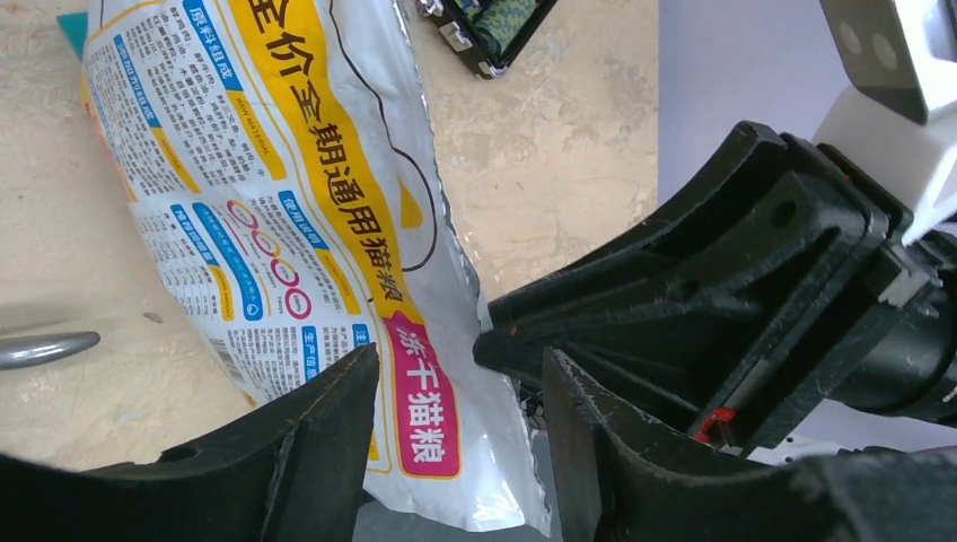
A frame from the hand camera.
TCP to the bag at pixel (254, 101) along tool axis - 102 millimetres.
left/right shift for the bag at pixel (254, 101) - 85 millimetres to the left.
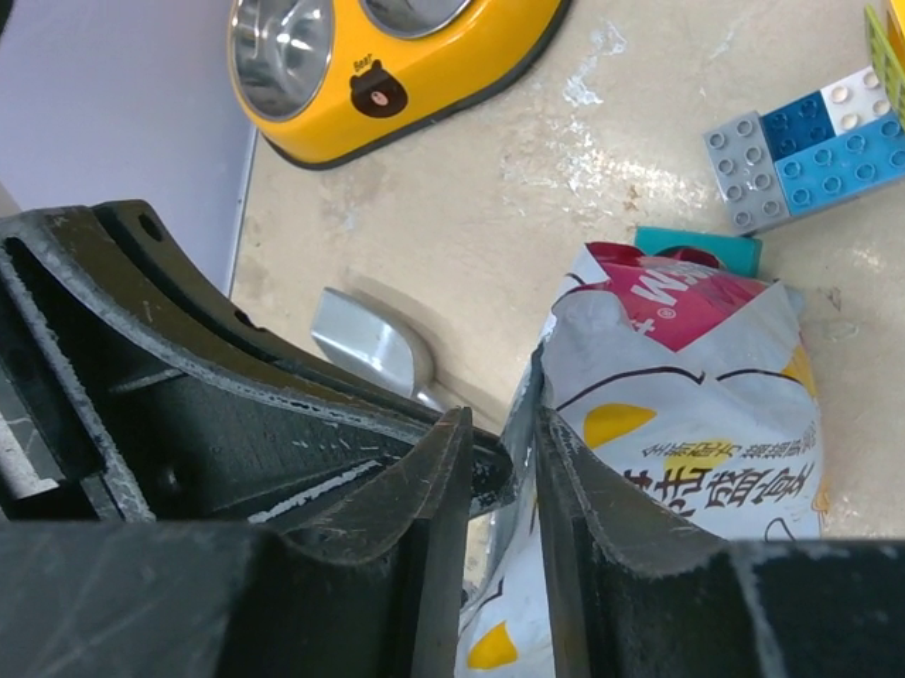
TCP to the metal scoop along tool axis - 294 millimetres.
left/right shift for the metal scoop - 116 millimetres to the left.
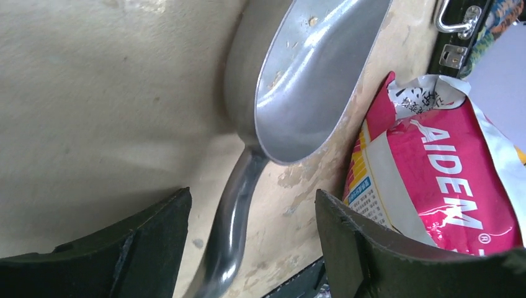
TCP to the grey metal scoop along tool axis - 70 millimetres.
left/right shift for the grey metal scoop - 30 millimetres to the right.
